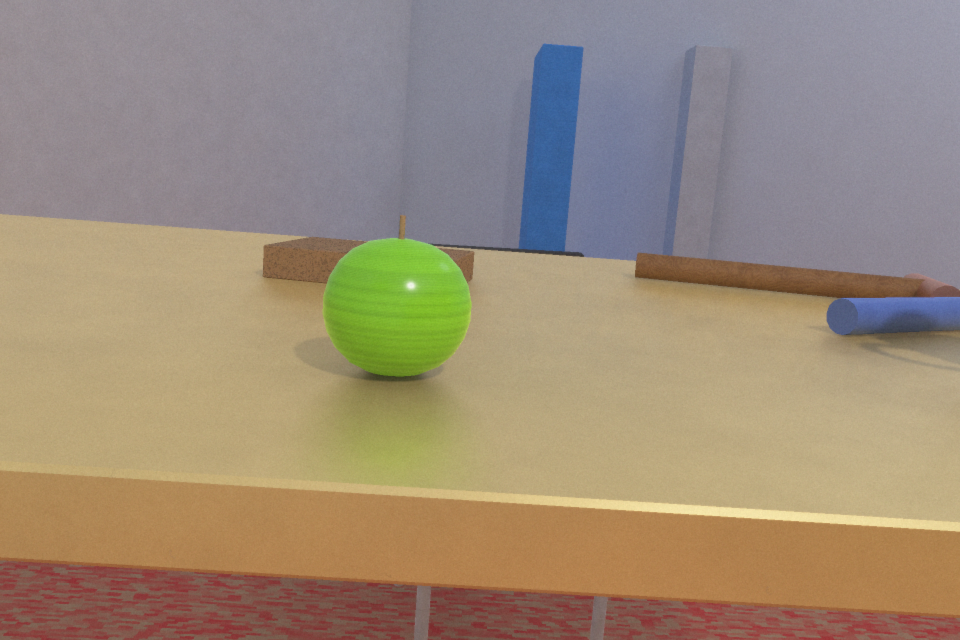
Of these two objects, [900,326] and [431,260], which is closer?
[431,260]

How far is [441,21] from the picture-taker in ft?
13.735

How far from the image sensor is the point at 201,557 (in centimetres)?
23.8

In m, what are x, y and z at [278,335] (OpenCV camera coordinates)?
(-0.104, 0.008, 0.430)

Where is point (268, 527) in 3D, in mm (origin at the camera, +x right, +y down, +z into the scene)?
(-60, 59, 237)

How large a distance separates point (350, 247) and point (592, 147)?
328.6cm

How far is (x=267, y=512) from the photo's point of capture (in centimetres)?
23.6

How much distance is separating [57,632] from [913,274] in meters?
1.769

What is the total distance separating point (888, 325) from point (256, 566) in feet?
1.589

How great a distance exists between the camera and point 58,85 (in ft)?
9.291

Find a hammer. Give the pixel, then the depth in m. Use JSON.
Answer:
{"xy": [788, 278], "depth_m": 0.781}

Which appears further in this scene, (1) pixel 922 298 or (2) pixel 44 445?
(1) pixel 922 298

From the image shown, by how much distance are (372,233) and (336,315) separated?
401.6cm

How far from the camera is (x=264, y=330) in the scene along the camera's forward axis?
439 millimetres

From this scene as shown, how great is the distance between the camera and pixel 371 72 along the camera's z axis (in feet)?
13.475

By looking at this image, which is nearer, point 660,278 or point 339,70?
point 660,278

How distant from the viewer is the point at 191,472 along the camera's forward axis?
237 mm

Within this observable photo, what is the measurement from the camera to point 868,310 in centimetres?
56.0
